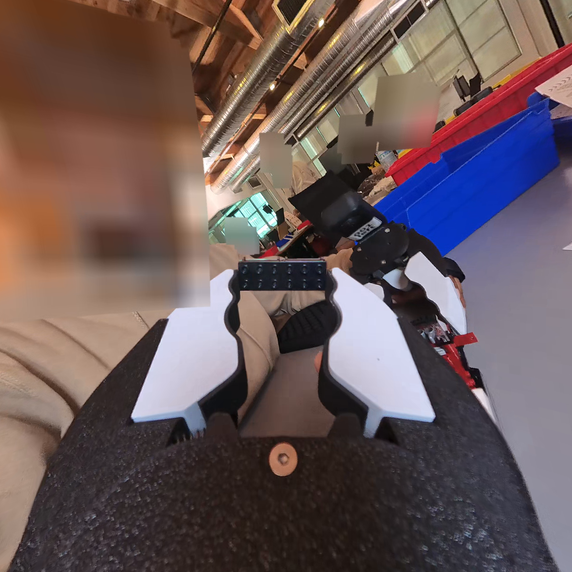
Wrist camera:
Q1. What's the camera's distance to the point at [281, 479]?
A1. 4.6 centimeters.

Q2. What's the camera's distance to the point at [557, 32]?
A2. 276.2 centimeters.

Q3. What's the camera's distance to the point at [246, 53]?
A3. 367.0 centimeters.

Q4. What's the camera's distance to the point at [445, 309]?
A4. 22.7 centimeters.

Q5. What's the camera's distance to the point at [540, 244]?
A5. 28.1 centimeters.

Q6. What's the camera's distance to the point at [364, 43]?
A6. 456.2 centimeters.

